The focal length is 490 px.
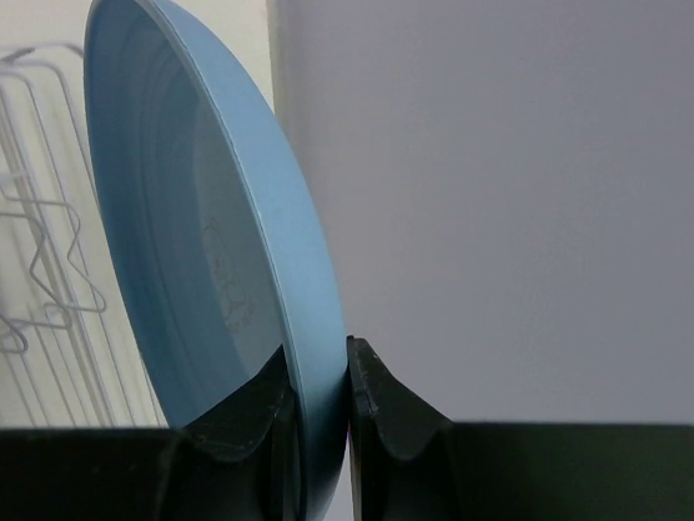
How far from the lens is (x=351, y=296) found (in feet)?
2.214

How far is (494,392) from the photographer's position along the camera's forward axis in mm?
596

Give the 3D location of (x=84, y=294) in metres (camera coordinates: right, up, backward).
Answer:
(-0.229, -0.029, -0.415)

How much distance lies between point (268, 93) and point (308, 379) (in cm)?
52.7

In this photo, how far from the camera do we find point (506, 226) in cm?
52.3

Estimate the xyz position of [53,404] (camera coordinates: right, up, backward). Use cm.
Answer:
(-25.2, -12.3, -40.5)

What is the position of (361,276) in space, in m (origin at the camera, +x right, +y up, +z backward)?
(0.018, -0.022, -0.653)

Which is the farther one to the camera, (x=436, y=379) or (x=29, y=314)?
(x=436, y=379)

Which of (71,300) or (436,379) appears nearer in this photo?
(71,300)

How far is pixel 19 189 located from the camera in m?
0.357

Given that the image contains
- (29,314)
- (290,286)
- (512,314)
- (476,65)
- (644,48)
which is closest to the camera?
(290,286)

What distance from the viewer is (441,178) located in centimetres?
54.6

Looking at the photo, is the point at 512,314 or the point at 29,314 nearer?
the point at 29,314

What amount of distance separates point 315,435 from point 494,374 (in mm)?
523

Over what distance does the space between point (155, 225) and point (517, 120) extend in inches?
14.99

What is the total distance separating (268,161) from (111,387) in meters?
0.428

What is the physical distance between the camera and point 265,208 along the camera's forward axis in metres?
0.104

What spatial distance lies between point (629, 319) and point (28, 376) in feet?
1.781

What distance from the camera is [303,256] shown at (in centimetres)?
10.9

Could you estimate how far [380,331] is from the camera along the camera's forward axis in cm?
66.6

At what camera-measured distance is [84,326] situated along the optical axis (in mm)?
417

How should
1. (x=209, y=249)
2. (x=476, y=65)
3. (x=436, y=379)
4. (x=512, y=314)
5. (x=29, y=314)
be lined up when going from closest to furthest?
1. (x=209, y=249)
2. (x=29, y=314)
3. (x=476, y=65)
4. (x=512, y=314)
5. (x=436, y=379)

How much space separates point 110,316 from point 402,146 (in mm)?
353
